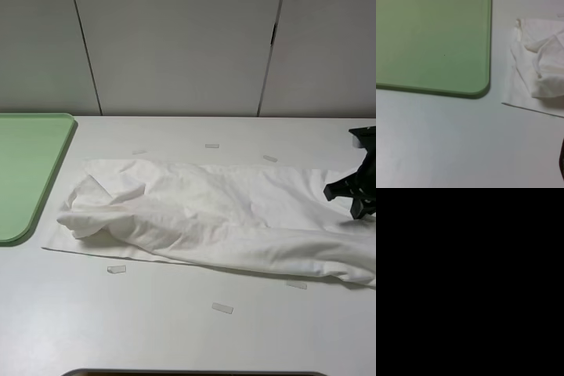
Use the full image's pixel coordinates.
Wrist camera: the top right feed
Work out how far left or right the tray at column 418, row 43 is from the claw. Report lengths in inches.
Left: 3.0 inches.

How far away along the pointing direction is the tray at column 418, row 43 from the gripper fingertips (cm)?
About 35.3 centimetres.

